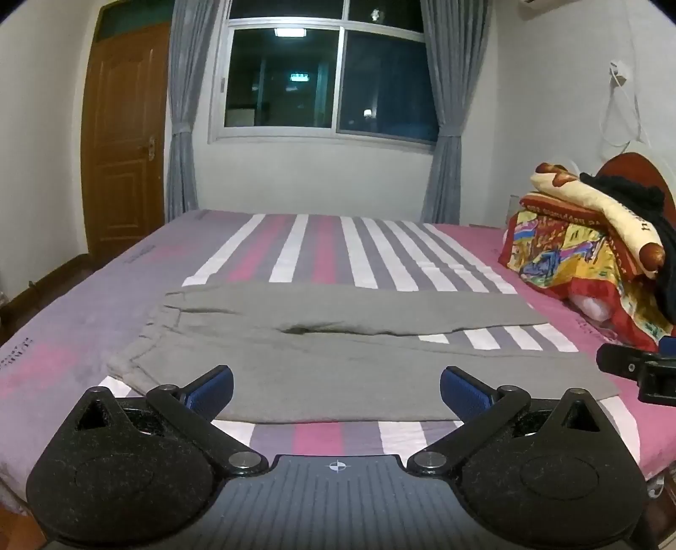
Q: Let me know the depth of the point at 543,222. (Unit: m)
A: 0.868 m
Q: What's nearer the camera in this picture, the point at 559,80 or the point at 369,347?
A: the point at 369,347
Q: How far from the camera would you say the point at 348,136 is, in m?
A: 1.953 m
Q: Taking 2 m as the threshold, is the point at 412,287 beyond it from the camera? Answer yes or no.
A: no
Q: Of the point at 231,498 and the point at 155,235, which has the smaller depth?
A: the point at 231,498
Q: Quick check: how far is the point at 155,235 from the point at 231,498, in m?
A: 1.175 m
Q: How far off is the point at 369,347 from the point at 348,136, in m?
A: 1.853 m
